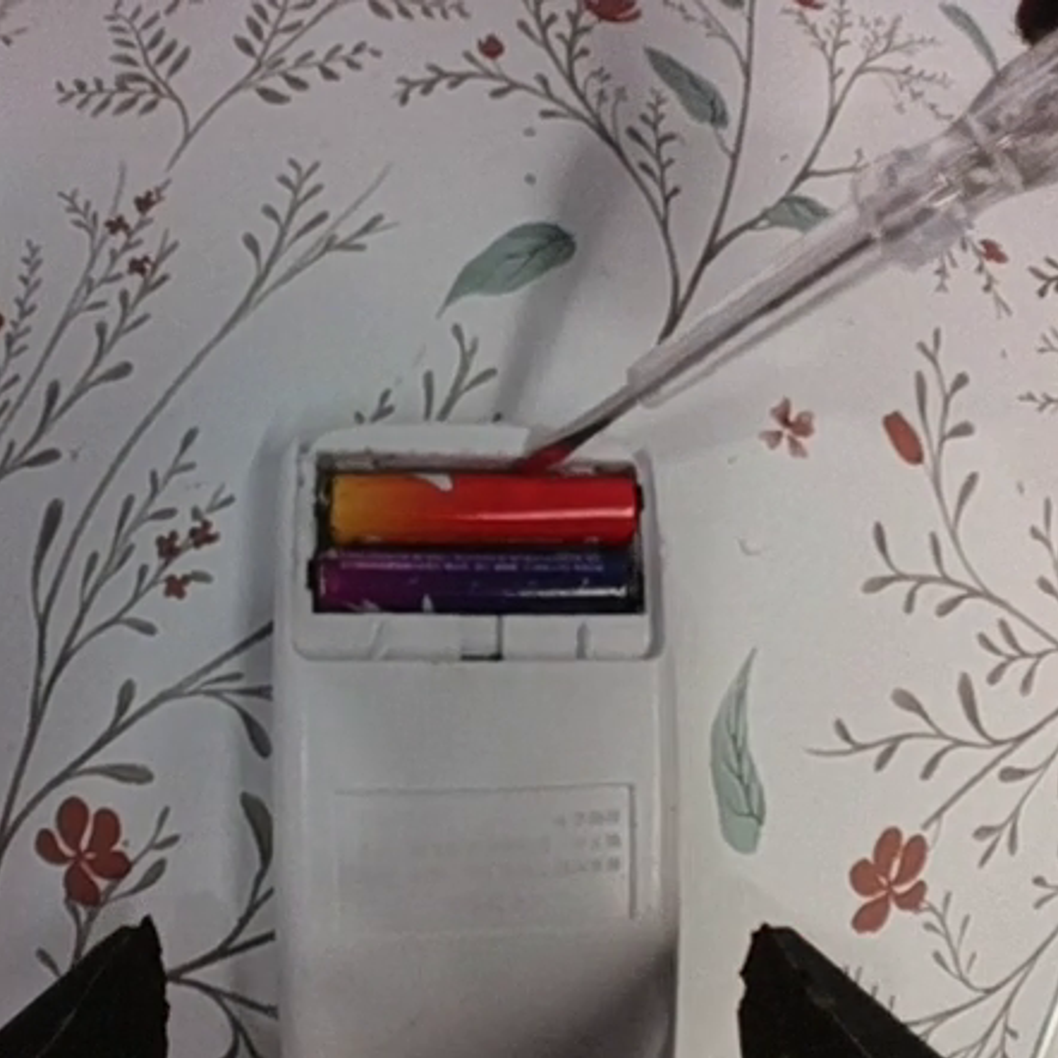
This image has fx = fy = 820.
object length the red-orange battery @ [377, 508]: 1.7 in
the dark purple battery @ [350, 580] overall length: 1.7 in
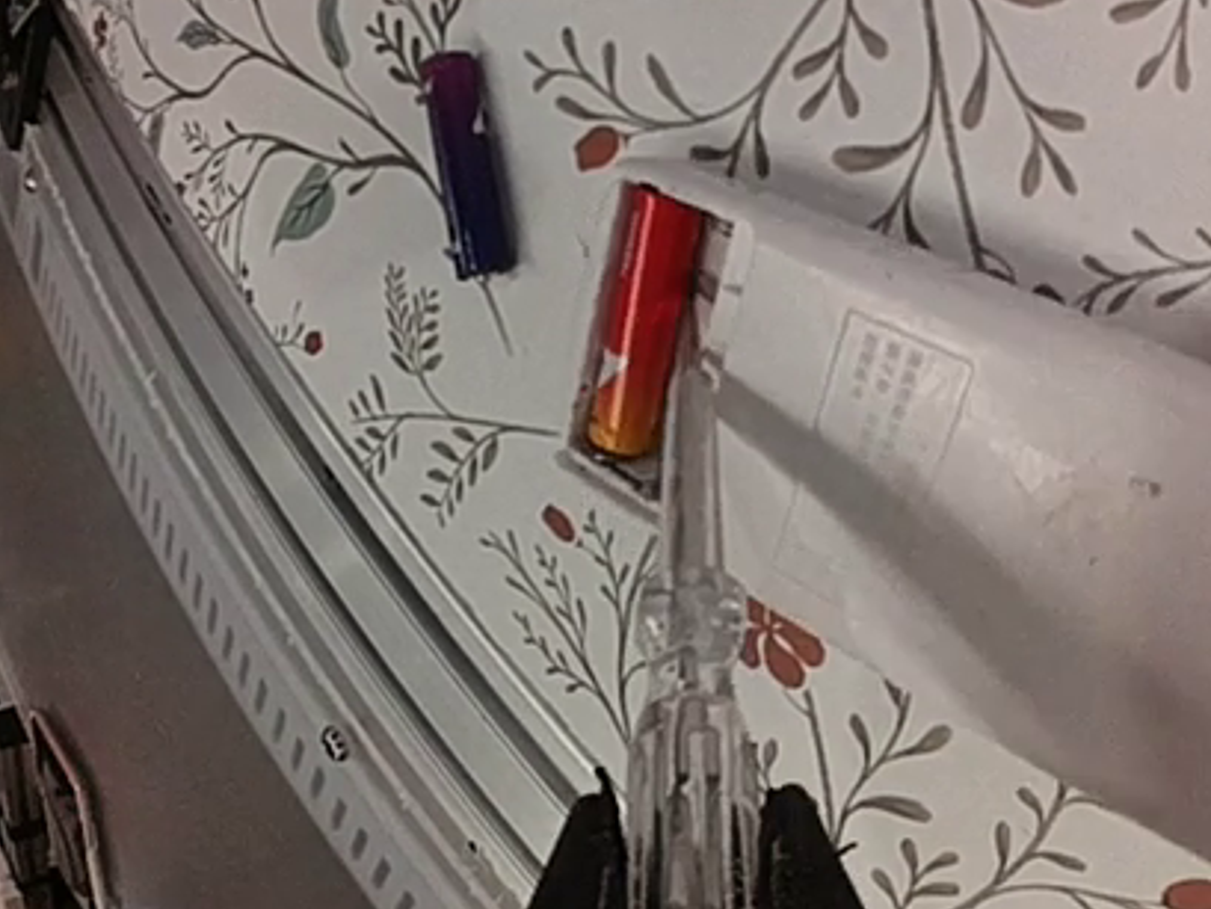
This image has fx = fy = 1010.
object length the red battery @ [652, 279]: 1.6 in
